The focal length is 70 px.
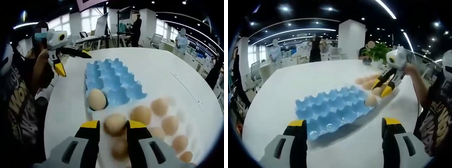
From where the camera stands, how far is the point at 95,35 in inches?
25.54

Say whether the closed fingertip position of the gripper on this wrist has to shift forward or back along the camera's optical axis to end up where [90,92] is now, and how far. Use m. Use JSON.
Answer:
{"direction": "forward", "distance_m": 0.024}

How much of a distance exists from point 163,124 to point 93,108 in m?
0.14

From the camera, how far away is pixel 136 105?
145mm

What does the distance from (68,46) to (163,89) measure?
39.2 cm

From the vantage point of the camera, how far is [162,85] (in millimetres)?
237

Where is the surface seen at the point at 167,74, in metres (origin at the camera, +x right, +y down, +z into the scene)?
(0.272, -0.061, 0.296)

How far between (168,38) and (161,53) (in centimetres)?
561.8

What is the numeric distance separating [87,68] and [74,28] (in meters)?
4.38

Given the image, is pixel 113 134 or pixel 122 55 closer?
pixel 113 134

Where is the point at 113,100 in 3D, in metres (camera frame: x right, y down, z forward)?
(0.000, 0.032, 0.159)

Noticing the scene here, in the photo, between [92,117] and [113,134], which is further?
[92,117]

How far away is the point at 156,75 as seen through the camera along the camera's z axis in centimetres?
28.1

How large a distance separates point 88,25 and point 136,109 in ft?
14.64

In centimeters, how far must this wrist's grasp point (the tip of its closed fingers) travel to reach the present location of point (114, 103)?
3.4

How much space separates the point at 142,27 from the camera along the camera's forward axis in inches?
105.32

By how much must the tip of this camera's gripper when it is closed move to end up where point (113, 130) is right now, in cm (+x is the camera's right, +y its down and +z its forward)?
(-1.1, 1.2, -2.8)

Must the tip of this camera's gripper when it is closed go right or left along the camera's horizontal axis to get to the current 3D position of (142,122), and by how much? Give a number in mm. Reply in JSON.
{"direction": "right", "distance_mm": 38}

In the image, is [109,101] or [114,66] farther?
[114,66]

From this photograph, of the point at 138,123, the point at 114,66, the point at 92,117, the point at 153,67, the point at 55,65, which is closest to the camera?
the point at 138,123

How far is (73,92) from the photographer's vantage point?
218 mm

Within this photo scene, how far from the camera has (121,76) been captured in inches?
8.34

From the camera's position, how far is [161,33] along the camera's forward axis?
3.26 meters

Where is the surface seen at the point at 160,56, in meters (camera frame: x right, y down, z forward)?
(0.390, -0.249, 0.490)

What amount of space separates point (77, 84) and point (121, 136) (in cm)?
22.1

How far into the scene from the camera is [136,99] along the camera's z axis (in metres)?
0.16

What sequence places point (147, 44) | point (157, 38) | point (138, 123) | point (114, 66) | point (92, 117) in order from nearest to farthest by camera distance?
1. point (138, 123)
2. point (92, 117)
3. point (114, 66)
4. point (157, 38)
5. point (147, 44)
